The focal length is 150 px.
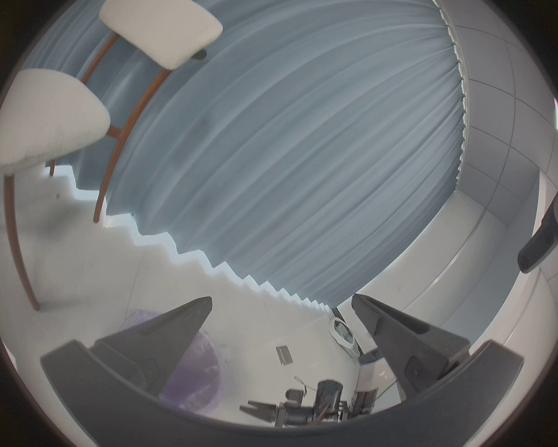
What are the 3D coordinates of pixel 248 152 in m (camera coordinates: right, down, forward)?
(-0.123, -0.295, 0.575)

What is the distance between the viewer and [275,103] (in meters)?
0.487

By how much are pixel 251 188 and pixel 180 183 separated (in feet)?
0.995

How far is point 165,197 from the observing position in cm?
48.4

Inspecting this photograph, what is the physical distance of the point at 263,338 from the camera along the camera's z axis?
714 mm

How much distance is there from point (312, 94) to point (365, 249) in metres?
1.298

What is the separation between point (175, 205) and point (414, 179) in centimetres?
172.2

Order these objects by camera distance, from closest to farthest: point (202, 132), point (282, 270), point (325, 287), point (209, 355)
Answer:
point (209, 355) < point (202, 132) < point (282, 270) < point (325, 287)

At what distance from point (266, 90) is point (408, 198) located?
146.8cm

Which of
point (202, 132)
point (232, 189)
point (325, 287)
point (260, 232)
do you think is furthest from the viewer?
point (325, 287)

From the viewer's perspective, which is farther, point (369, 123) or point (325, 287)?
point (325, 287)

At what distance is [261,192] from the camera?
0.710 metres

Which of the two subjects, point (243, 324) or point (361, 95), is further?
point (243, 324)

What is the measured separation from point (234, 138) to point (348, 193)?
2.337 feet

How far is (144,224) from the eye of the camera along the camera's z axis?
510 millimetres

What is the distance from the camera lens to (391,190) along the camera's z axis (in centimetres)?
97.9

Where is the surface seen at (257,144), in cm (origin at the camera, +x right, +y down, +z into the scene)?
(-8.4, -32.4, 56.8)

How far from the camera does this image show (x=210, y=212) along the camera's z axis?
2.017 ft

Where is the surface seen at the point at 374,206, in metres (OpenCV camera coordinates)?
(0.724, -0.133, 1.017)

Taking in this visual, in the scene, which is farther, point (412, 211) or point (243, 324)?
point (412, 211)

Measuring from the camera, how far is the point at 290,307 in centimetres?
119.8

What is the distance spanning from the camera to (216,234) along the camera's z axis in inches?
29.19

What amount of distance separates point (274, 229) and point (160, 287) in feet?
2.091
